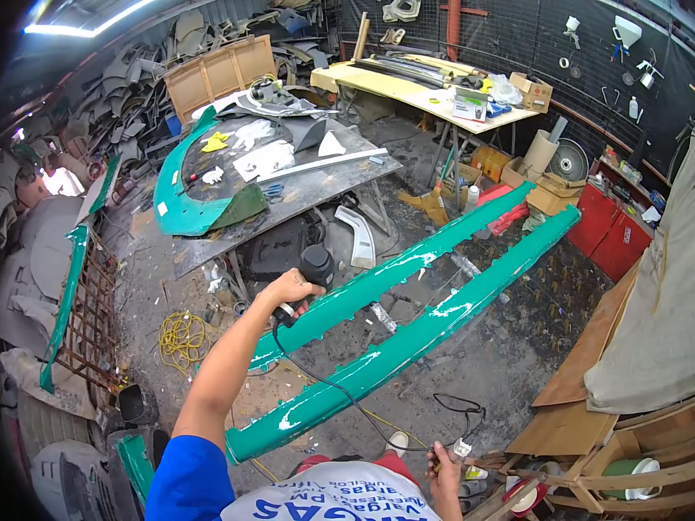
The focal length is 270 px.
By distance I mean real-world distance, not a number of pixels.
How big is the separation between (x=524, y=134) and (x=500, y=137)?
1.255 feet

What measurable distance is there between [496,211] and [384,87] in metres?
1.62

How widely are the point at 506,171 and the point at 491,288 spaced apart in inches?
78.24

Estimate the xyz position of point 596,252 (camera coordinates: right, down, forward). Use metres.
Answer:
(2.245, -0.073, 1.624)

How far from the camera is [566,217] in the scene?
41.48 inches

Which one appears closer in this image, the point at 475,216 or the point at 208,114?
the point at 475,216

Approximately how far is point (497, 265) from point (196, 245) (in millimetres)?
1332

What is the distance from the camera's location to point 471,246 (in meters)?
1.95

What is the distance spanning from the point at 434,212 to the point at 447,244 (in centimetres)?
130.0

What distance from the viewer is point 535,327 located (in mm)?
1505

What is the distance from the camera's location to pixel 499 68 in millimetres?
1876

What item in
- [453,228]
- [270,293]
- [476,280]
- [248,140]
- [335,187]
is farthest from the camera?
[248,140]

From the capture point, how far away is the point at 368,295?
0.97 meters

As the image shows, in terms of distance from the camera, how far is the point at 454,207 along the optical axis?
225.0 centimetres

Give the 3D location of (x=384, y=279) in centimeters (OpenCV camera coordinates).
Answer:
(13.6, 7.3, 98.9)

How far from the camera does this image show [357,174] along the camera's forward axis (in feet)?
4.12

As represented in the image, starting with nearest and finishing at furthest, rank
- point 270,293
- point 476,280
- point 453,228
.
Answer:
1. point 270,293
2. point 476,280
3. point 453,228

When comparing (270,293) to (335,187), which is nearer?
(270,293)

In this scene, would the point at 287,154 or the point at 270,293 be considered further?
the point at 287,154

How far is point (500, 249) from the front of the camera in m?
1.92

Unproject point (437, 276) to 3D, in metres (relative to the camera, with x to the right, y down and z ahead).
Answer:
(0.659, 0.119, 1.895)

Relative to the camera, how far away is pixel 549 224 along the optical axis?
1.05 m

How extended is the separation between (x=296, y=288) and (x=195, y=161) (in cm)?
174.9
